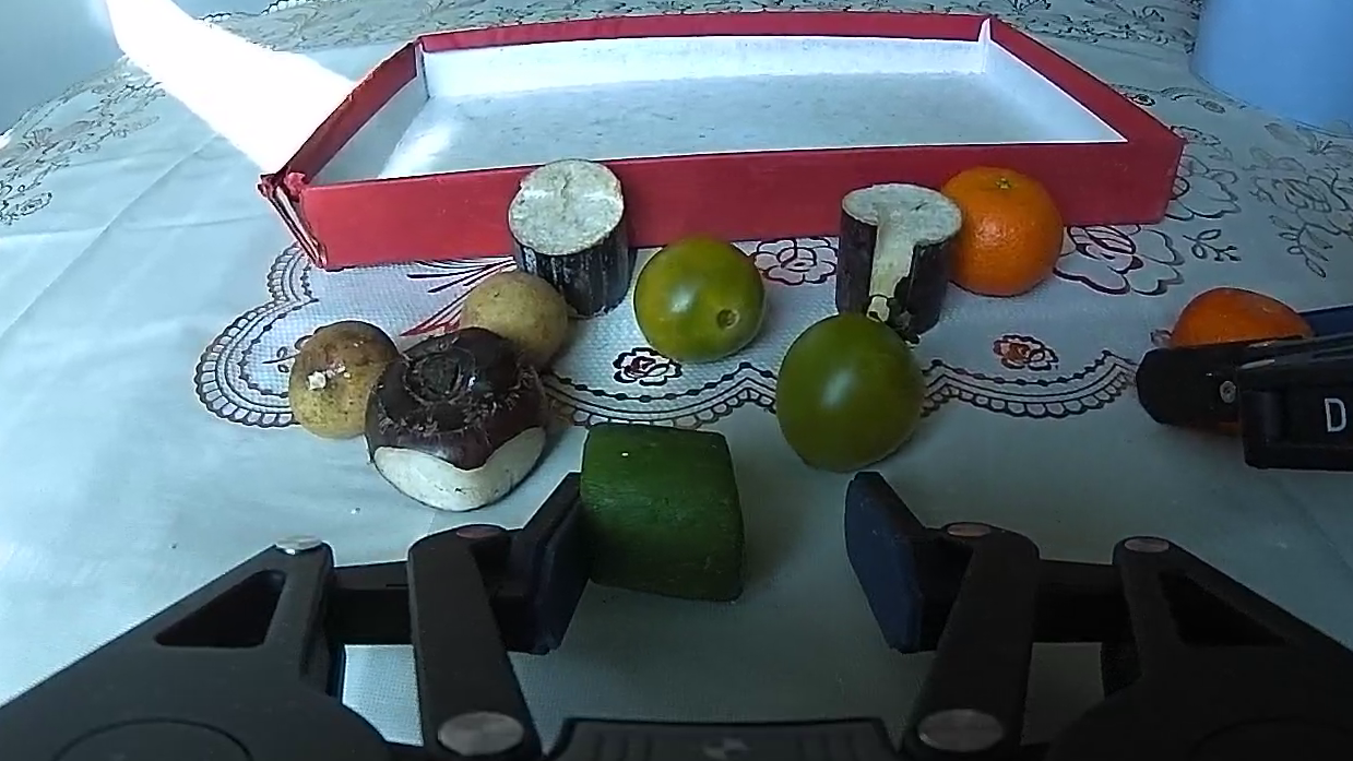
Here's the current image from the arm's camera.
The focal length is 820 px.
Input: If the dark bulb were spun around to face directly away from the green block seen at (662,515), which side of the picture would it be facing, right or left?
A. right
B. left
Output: B
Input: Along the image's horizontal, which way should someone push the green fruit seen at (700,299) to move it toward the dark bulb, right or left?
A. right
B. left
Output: B
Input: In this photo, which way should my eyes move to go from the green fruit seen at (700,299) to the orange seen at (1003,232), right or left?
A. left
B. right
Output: B
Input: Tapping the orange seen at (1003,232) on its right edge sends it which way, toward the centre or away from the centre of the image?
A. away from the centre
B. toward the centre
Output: B
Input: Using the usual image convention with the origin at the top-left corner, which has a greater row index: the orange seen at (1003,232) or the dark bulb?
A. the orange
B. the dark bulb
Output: B
